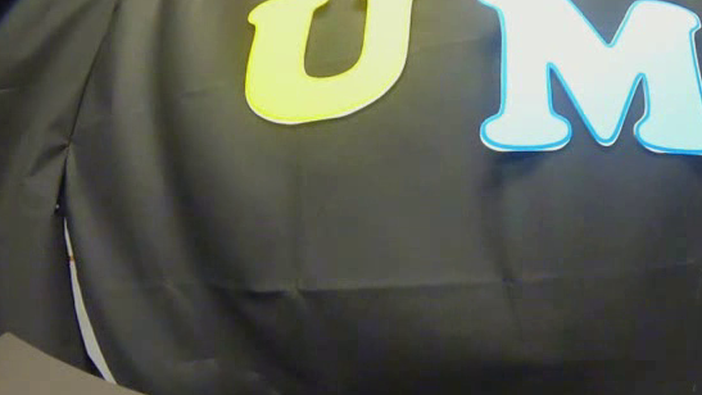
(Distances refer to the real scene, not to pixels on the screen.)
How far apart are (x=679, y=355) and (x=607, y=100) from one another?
0.441 metres

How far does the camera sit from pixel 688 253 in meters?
0.426

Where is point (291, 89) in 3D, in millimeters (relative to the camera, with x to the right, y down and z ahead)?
(-113, -208, 691)

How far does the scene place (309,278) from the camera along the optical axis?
2.106ft

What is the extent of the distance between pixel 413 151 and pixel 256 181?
0.878 ft

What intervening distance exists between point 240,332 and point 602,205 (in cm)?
62.6

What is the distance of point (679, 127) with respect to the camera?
436 mm

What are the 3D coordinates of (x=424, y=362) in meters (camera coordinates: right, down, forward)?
(0.095, 0.271, 0.559)

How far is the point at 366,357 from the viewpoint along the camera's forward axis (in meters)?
0.596

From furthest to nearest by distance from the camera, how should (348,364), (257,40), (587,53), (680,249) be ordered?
(257,40), (348,364), (587,53), (680,249)

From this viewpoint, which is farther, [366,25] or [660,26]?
[366,25]

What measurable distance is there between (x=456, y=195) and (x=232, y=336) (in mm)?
475

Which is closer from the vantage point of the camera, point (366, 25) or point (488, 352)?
point (488, 352)

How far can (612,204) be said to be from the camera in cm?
47.0

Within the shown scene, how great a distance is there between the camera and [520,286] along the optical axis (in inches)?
20.14

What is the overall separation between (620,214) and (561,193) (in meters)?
0.087

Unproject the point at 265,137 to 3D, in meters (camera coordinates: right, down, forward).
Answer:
(-0.150, -0.116, 0.696)

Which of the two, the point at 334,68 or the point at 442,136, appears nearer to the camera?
the point at 442,136

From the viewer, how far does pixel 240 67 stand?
731mm

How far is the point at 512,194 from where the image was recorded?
0.527 metres

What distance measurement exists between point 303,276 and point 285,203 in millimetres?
132

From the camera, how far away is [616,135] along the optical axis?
470 mm

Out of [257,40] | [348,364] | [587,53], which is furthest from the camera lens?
[257,40]
